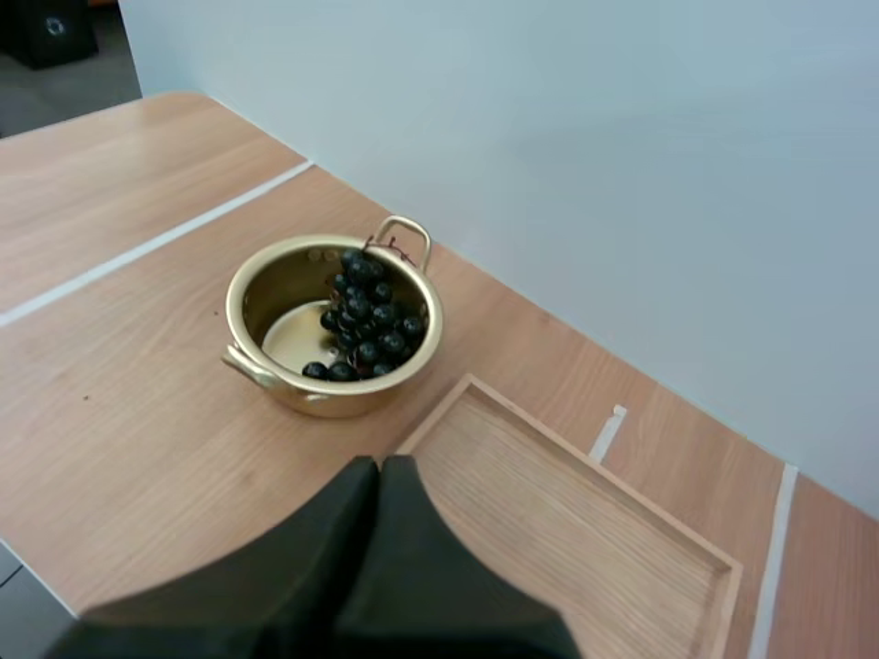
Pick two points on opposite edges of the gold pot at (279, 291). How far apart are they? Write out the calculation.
True size ≈ 15.5 cm
Edge pixels: (312, 235), (352, 415)
Size in pixels = √((352 - 312)² + (415 - 235)²) = 184 px
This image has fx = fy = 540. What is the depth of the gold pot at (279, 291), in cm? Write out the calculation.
Distance = focal length × true size / size in pixels = 540 × 15.5 / 184 = 45.5 cm
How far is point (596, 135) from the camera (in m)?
0.43
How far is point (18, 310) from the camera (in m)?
0.43
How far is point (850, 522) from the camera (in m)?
0.48
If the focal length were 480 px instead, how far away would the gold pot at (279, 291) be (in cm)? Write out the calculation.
Distance = focal length × true size / size in pixels = 480 × 15.5 / 184 = 40.4 cm
